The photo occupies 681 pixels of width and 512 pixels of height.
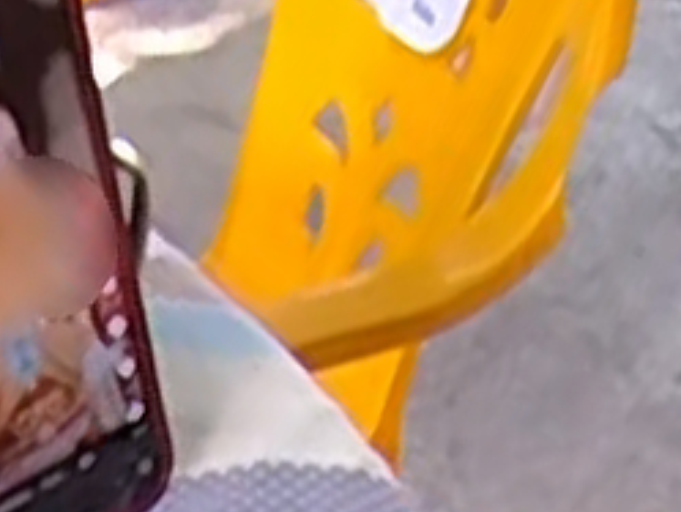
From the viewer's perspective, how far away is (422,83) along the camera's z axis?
1058 millimetres

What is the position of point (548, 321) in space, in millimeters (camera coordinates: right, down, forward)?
(207, 66, 1774)

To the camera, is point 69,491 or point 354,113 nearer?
point 69,491

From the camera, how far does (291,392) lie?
1.687 ft

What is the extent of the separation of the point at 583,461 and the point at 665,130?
0.532m

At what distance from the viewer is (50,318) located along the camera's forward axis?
0.434 m

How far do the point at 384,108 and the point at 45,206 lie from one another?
674 millimetres

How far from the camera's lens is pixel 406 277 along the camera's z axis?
2.907ft

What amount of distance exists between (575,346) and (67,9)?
4.553 feet

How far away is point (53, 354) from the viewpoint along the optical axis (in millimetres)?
436

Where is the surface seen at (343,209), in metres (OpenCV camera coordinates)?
(0.002, -0.030, 1.142)

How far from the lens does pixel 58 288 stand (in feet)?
1.426

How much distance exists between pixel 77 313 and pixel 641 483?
128.5cm

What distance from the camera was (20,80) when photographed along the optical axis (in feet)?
1.362

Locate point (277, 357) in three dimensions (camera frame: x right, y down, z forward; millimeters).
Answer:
(-18, 30, 531)

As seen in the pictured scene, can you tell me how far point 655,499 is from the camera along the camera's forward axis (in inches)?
64.64

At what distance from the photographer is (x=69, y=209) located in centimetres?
43.0

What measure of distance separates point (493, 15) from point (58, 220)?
59.4 cm

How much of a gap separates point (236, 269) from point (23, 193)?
810 mm

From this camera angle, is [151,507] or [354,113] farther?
[354,113]
